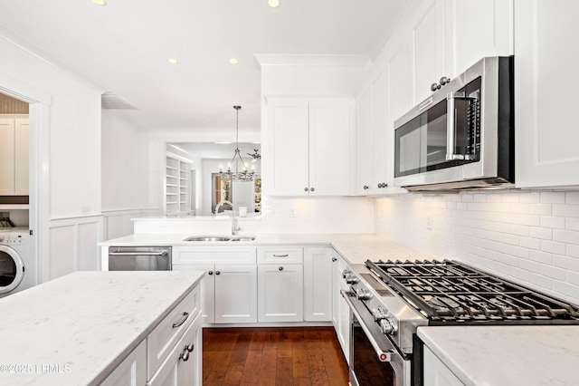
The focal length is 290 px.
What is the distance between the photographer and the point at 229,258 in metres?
2.73

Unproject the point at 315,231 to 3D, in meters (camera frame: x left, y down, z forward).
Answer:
(-0.29, 0.44, 3.28)

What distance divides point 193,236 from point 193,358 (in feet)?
6.22

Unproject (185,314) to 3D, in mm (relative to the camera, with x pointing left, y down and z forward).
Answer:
(477, 560, 1319)

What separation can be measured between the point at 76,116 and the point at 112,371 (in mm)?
3570

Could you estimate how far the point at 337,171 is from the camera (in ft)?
9.80

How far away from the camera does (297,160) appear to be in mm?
2973

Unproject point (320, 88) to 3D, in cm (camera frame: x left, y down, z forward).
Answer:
(-34, -114, 311)

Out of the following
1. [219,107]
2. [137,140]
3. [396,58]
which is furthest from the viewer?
[137,140]

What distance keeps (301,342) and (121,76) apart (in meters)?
3.48

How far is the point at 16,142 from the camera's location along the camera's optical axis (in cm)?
351

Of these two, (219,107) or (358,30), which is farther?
(219,107)

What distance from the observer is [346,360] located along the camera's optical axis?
83.8 inches

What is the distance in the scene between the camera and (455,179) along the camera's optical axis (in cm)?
112

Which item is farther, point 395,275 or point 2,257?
point 2,257

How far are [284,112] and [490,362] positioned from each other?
2.62 m

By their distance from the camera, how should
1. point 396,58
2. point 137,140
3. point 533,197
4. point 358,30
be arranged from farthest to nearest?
point 137,140
point 358,30
point 396,58
point 533,197

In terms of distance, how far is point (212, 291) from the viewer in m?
2.72

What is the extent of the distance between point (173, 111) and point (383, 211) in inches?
144

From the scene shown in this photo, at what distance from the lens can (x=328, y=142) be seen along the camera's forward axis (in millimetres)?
2990

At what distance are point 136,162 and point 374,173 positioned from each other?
478 centimetres

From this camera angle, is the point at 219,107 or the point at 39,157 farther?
the point at 219,107

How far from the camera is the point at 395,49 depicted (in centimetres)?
196
